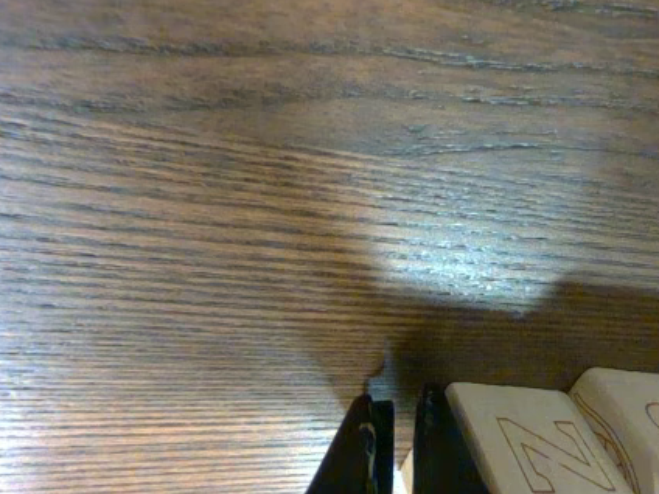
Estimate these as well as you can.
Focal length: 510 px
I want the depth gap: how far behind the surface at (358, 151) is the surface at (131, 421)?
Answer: 0.021 meters.
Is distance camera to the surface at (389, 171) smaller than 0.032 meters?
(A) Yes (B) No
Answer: (B)
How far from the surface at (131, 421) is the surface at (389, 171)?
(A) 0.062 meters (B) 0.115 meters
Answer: (A)
